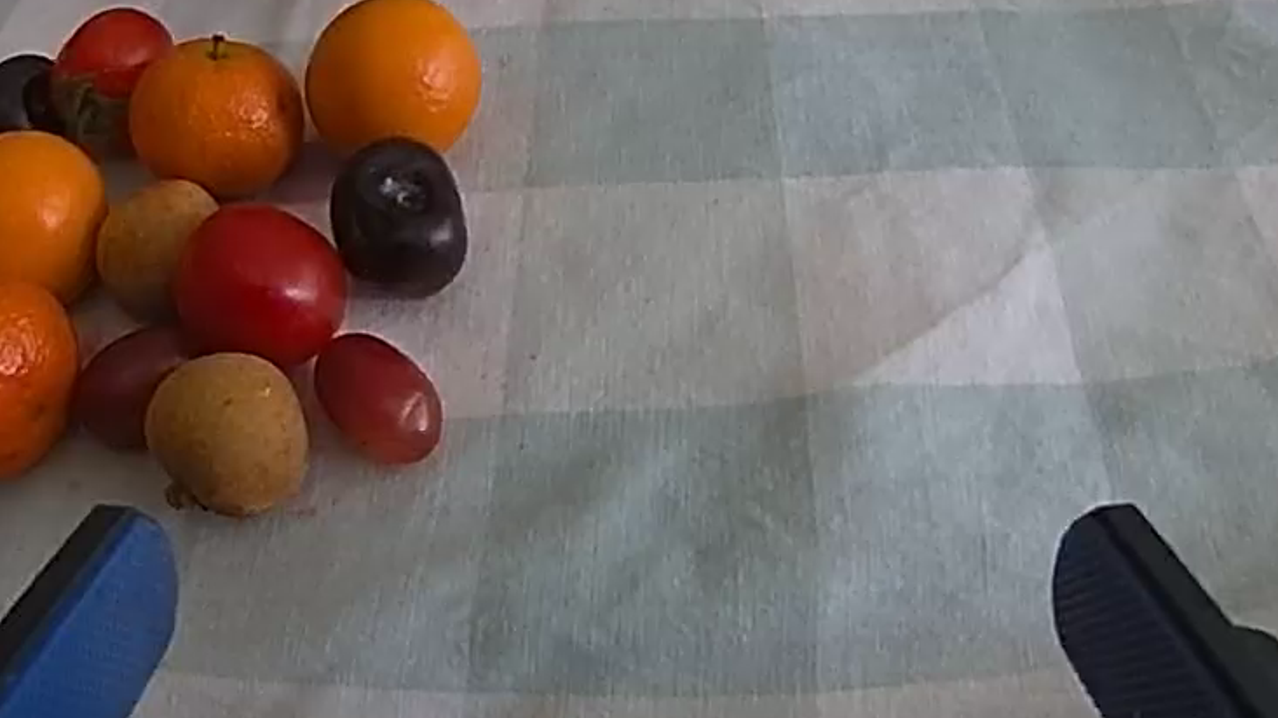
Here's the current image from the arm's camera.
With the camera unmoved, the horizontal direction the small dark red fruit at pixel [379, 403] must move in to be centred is right.
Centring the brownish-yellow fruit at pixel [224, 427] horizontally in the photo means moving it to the right.
